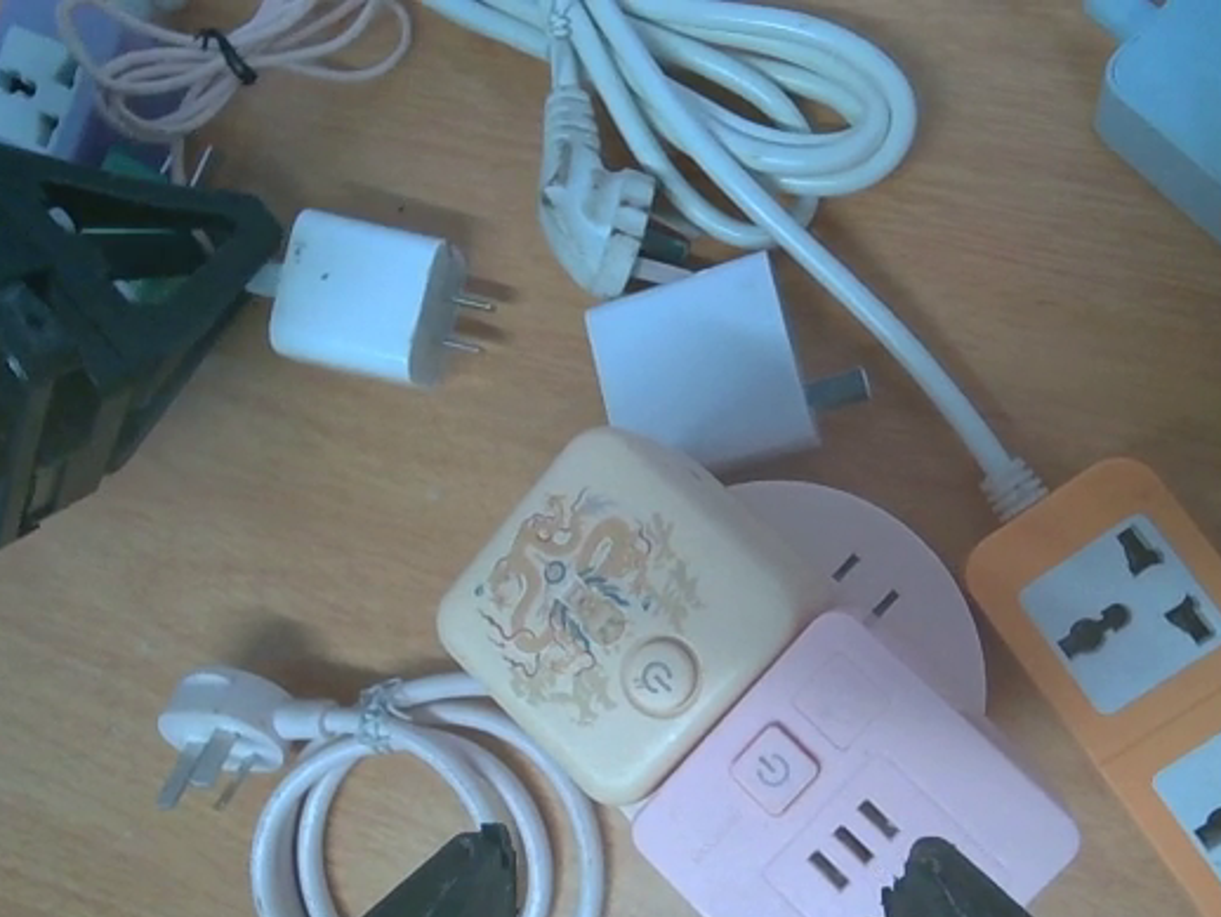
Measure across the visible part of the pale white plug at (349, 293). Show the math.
Actual span ≈ 5.5 cm
Edge pixels: (261, 273), (456, 319)
Span in the image = √((456 − 261)² + (319 − 273)²) = 200 px
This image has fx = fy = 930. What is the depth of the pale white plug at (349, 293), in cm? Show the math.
Depth = focal length × actual span ÷ span in the image = 930 × 5.5 ÷ 200 = 25.6 cm
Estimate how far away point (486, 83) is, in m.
0.282
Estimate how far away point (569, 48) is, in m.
0.250
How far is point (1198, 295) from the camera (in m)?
0.233
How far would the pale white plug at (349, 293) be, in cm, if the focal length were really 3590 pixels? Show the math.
Depth = focal length × actual span ÷ span in the image = 3590 × 5.5 ÷ 200 = 98.7 cm
